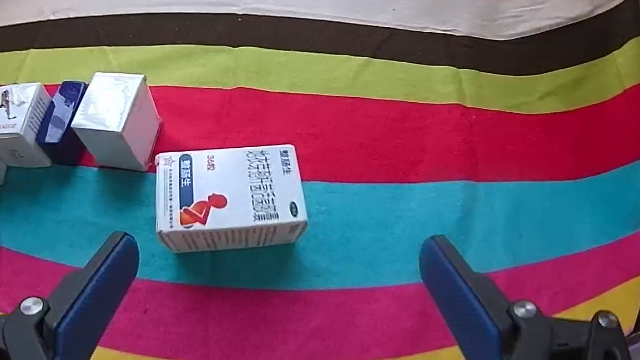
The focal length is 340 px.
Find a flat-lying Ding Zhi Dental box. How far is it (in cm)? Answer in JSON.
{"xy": [226, 196], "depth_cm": 14.8}
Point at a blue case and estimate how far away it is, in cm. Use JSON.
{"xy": [57, 139], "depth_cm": 17.1}
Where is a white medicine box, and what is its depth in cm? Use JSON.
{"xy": [115, 121], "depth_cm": 15.9}
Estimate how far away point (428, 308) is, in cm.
16.0
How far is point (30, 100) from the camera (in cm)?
16.7
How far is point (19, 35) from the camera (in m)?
0.256
